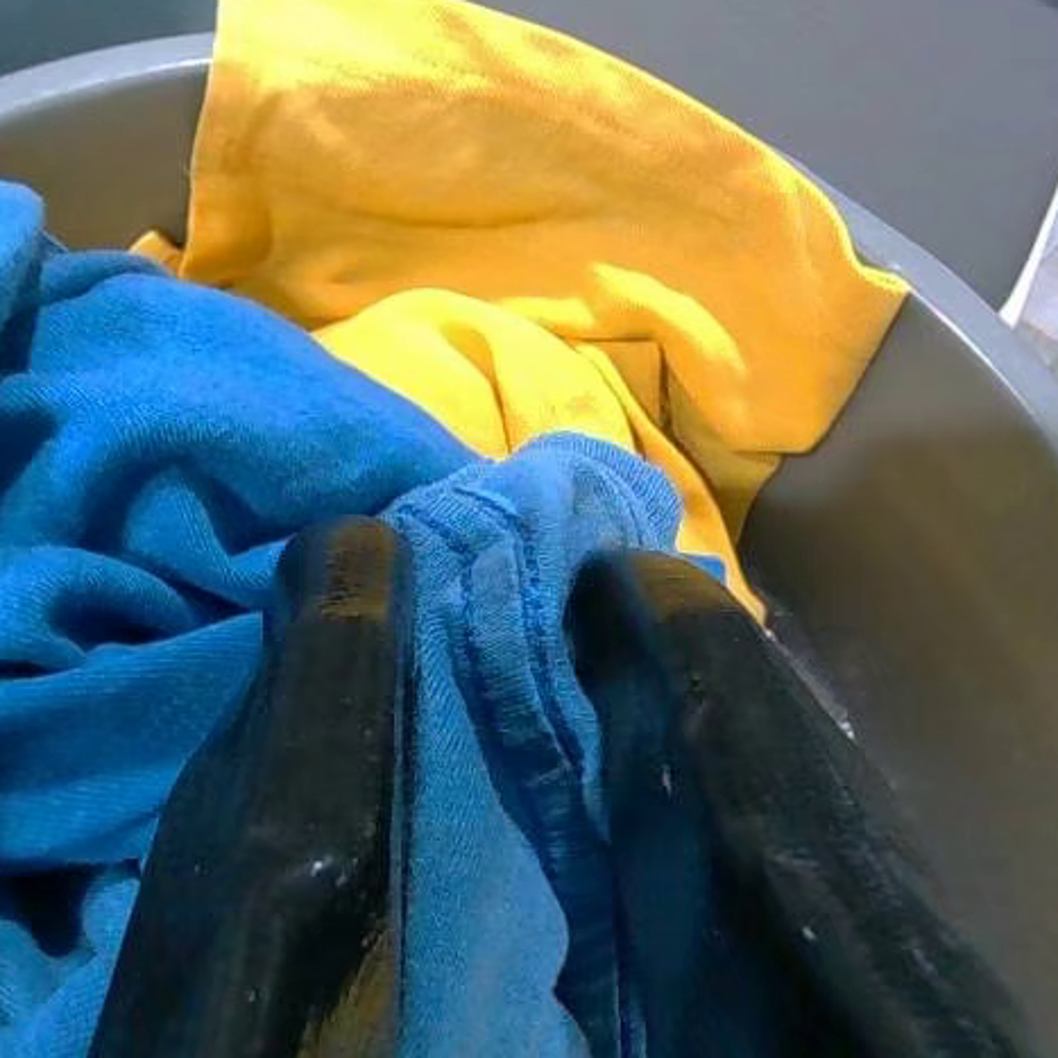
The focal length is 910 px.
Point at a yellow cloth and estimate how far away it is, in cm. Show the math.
Location: (499, 218)
Endpoints: (213, 60), (833, 418)
Span in pixels = √((833 - 213)² + (418 - 60)²) = 716 px
Physical span ≈ 17.7 cm
Distance from the camera = focal length · physical span / span in pixels = 910 · 17.7 / 716 = 22.5 cm
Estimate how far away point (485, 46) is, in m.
0.214
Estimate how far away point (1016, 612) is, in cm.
21.3
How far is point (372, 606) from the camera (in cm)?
7.8
